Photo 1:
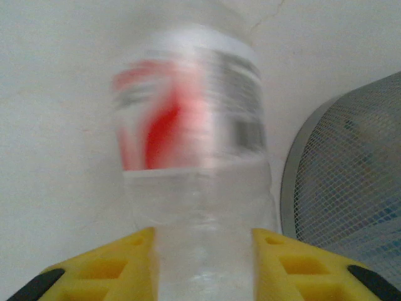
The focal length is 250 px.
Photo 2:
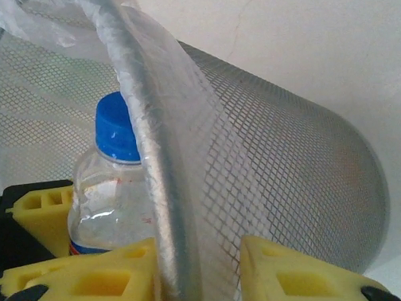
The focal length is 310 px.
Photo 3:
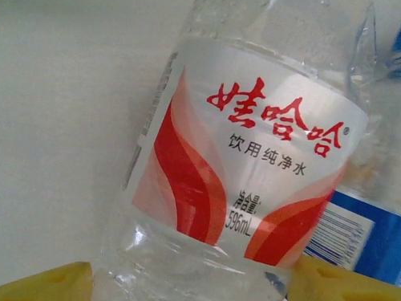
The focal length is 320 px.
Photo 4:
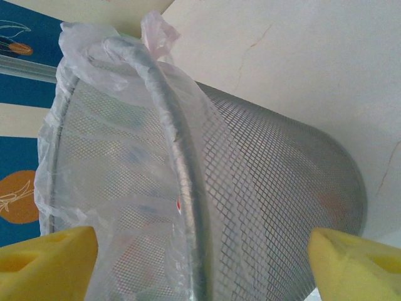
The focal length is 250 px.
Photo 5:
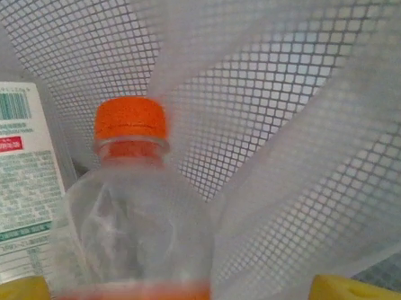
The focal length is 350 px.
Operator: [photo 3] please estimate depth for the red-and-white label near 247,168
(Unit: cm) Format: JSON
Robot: {"result_cm": 7.9}
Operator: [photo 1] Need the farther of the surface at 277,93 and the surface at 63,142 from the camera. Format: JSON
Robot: {"result": "surface at 277,93"}
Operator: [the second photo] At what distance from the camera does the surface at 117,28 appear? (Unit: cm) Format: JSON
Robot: {"result_cm": 7.5}
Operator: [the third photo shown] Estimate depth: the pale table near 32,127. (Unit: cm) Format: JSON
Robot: {"result_cm": 13.1}
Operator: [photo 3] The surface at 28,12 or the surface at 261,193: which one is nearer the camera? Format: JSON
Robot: {"result": "surface at 261,193"}
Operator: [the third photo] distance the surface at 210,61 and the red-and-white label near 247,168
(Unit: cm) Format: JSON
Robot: {"result_cm": 2.8}
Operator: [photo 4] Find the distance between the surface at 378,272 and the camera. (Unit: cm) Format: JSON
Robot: {"result_cm": 6.1}
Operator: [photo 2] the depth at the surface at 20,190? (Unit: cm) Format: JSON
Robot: {"result_cm": 18.2}
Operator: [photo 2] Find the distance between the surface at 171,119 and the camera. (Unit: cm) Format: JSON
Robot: {"result_cm": 7.2}
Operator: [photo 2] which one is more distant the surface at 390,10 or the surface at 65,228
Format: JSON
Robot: {"result": "surface at 390,10"}
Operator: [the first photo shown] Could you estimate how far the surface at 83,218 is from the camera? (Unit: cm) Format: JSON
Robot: {"result_cm": 15.0}
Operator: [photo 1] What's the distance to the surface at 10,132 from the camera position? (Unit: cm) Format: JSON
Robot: {"result_cm": 14.1}
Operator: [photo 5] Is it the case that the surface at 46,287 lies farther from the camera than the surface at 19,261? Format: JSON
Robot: {"result": false}
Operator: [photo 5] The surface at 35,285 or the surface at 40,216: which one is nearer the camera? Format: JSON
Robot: {"result": "surface at 35,285"}
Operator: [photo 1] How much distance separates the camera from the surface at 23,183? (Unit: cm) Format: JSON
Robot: {"result_cm": 14.1}
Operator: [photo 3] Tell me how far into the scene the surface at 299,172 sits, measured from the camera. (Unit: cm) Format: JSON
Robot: {"result_cm": 8.1}
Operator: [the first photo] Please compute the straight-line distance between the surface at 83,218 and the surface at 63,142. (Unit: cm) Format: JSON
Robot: {"result_cm": 4.8}
